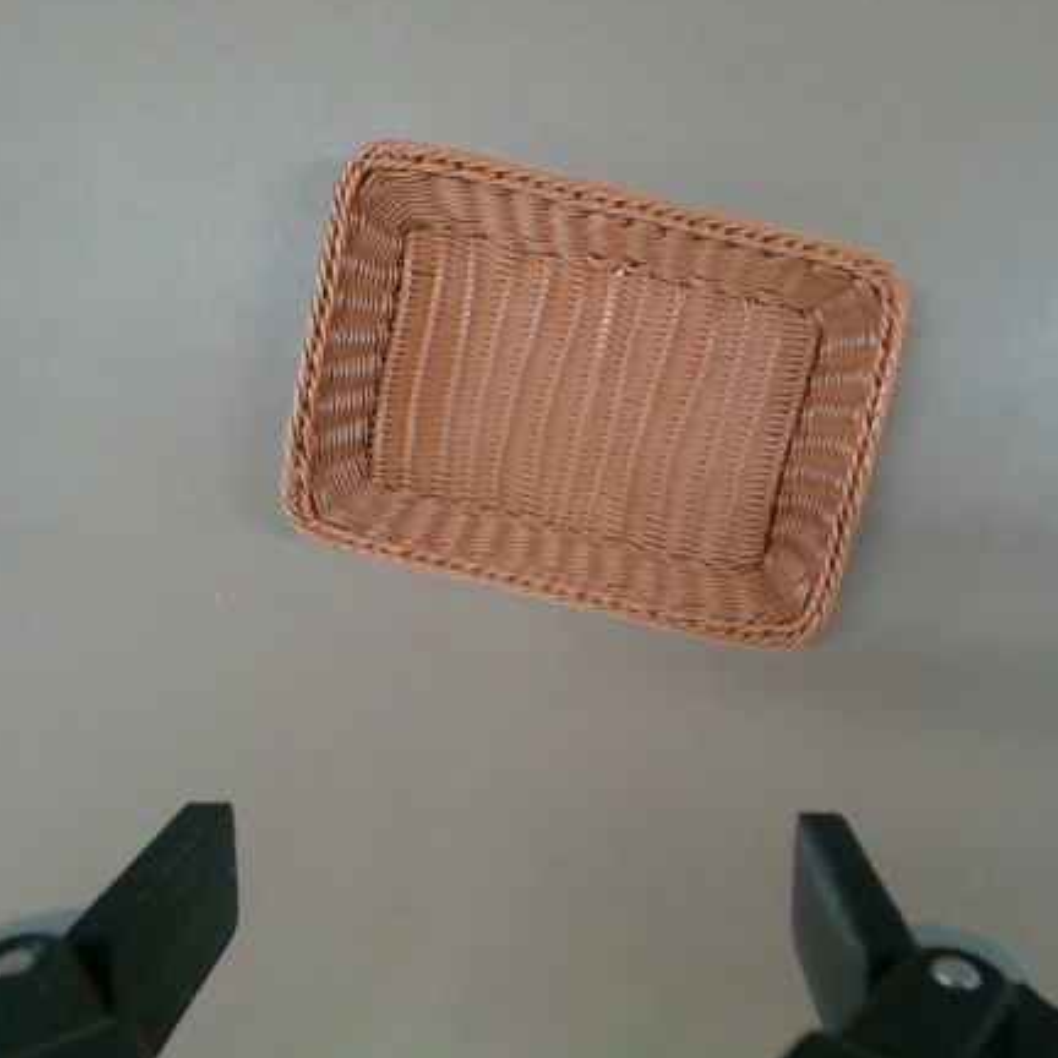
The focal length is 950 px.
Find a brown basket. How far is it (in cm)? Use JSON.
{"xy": [581, 395], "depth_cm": 62.0}
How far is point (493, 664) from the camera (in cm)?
65.2
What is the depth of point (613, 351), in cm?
61.5
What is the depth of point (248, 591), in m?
0.649
